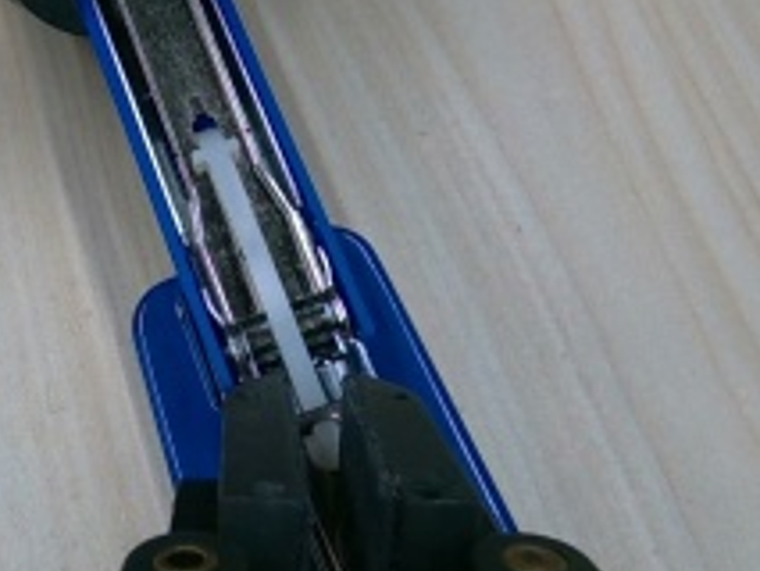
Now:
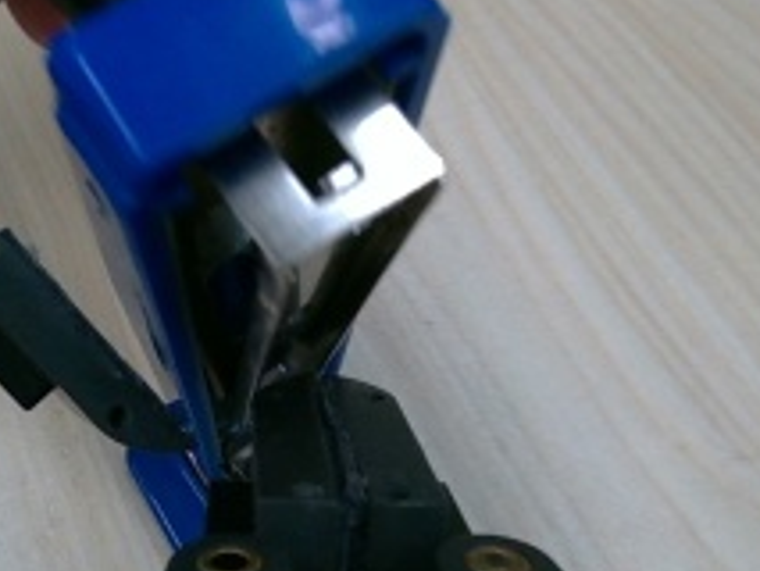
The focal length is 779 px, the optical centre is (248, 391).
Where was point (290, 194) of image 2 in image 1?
moved
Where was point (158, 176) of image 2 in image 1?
moved
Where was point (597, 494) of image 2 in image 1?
[692, 452]
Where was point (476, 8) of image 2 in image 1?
out of view
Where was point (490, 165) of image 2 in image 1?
[617, 47]
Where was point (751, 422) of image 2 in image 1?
out of view
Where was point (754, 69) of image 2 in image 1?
out of view
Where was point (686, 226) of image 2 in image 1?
out of view
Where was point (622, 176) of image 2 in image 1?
out of view
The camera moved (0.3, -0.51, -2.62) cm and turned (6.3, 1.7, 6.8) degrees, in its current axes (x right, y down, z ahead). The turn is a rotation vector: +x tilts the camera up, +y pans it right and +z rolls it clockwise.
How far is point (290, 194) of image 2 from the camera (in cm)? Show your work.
Same point in image 1: it moved, so can't triangulate
Depth ≈ 6.3 cm
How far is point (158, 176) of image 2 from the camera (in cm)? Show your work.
Same point in image 1: it moved, so can't triangulate
Depth ≈ 7.5 cm
